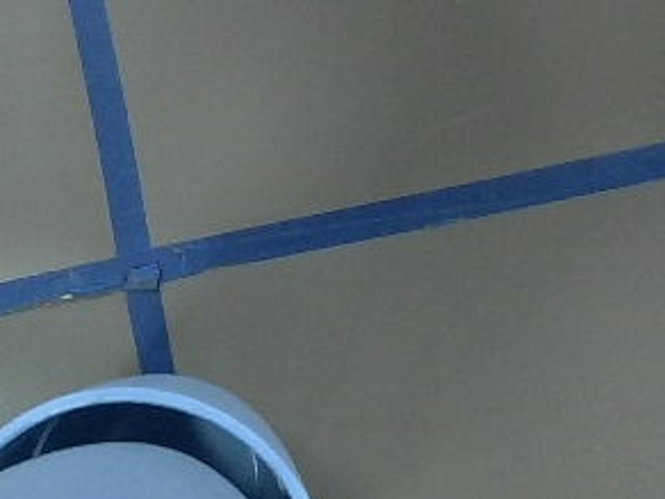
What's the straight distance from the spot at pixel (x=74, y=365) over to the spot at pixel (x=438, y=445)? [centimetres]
Around 10.7 centimetres
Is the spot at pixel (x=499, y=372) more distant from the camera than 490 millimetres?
No
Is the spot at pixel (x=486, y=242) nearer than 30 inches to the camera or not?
Yes
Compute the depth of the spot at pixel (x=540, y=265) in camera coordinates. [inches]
Around 11.8 inches
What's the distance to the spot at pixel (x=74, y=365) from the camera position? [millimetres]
Around 296 millimetres
